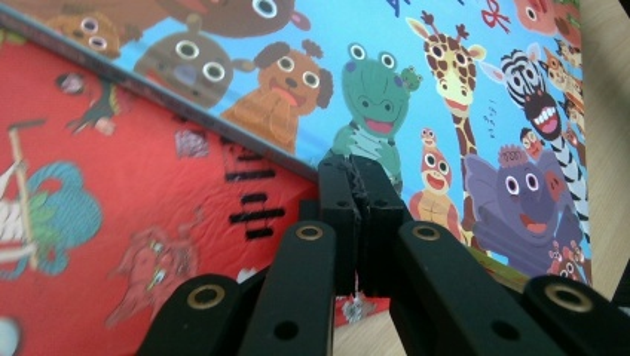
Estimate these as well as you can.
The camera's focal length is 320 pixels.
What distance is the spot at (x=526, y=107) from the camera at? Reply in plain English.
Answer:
Maybe 17.0cm.
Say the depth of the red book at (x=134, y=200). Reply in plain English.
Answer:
About 8.9cm.
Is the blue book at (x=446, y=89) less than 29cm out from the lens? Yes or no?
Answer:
Yes.
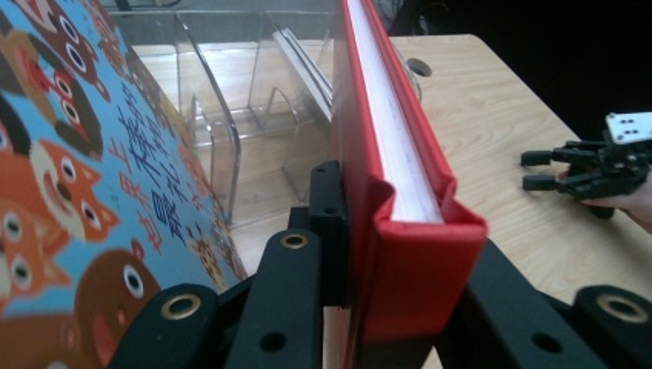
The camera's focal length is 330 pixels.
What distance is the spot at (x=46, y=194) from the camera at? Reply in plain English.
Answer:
Maybe 7.7cm.
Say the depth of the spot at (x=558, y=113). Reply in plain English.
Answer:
About 129.2cm.
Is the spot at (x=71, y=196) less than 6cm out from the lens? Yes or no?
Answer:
No.
